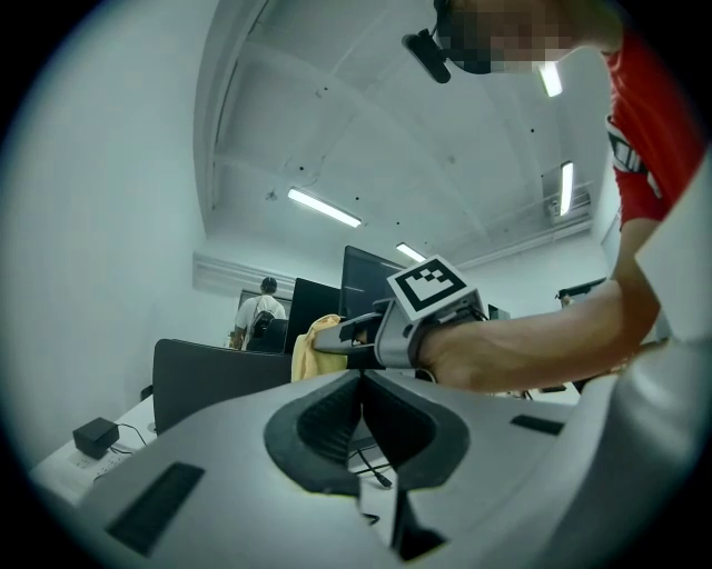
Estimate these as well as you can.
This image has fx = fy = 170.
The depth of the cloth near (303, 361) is 200 mm.
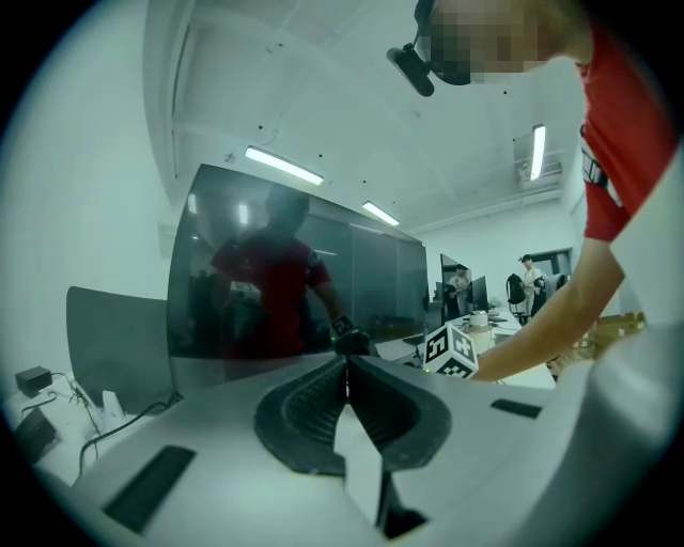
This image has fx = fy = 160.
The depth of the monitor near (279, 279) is 249 mm.
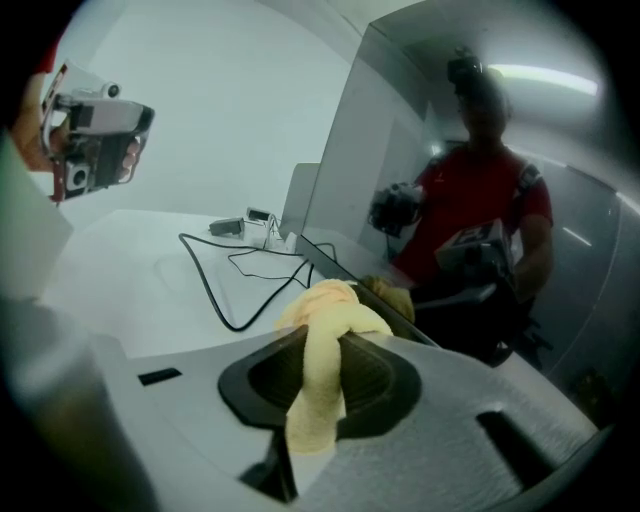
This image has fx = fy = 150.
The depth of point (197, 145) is 422 mm.
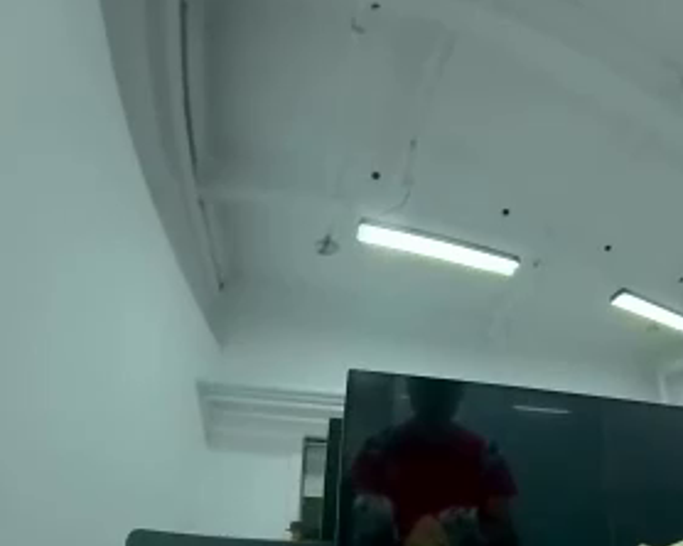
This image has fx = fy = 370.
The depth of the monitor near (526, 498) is 361 mm.
